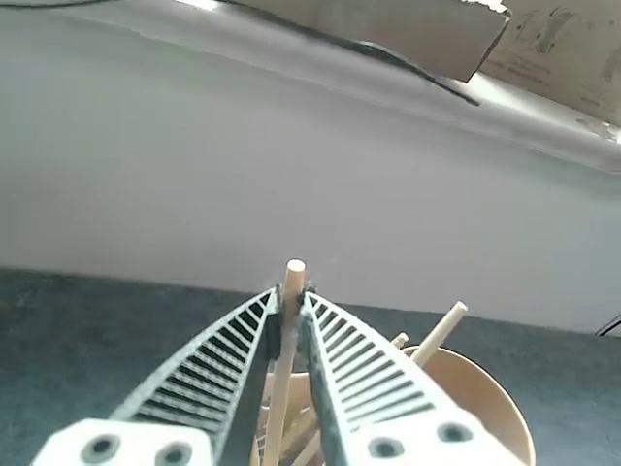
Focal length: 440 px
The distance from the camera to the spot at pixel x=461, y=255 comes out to 490 mm.
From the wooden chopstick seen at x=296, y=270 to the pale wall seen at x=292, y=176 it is 255 mm.
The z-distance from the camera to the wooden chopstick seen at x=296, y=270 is 132 mm.
